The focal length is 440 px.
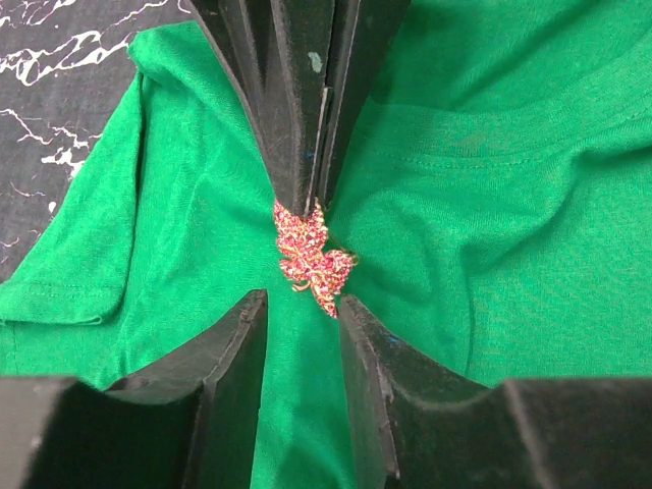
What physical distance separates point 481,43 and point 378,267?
3.75 inches

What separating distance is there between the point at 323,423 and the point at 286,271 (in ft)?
0.208

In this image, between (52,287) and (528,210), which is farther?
(52,287)

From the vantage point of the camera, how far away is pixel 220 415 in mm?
77

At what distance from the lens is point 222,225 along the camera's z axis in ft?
0.654

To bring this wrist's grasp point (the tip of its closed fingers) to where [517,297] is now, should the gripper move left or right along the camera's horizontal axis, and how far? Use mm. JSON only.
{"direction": "right", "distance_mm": 74}

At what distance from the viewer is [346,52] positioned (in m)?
0.121

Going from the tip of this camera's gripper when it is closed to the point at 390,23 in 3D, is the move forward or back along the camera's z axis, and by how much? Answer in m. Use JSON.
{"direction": "back", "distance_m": 0.025}

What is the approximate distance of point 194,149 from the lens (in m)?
0.212

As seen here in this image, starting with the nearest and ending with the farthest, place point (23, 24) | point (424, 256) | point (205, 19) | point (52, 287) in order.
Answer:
point (205, 19) → point (424, 256) → point (52, 287) → point (23, 24)

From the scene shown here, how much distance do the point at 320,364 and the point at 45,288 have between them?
0.498 feet

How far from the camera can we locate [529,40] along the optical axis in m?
0.168

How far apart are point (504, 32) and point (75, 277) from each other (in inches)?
8.86

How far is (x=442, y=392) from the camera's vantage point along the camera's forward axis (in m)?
0.069

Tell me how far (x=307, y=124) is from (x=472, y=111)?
8.1 centimetres

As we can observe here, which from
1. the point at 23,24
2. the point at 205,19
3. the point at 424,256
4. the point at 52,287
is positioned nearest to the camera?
the point at 205,19

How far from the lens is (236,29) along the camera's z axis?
0.455 ft

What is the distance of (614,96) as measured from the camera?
15.4cm

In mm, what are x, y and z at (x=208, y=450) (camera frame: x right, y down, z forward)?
(-19, 33, 68)

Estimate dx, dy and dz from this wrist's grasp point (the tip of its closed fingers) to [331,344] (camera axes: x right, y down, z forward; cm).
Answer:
(1.0, 2.0, 2.4)

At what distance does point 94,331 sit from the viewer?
214 mm

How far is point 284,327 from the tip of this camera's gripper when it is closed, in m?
0.036

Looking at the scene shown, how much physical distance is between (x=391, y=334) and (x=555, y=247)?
8.1 cm

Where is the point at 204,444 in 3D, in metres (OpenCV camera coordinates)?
(-0.018, 0.030, 0.065)

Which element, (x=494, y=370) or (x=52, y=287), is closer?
(x=494, y=370)

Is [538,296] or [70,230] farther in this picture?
[70,230]

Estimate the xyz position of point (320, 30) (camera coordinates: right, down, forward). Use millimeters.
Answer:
(-2, -55, 114)
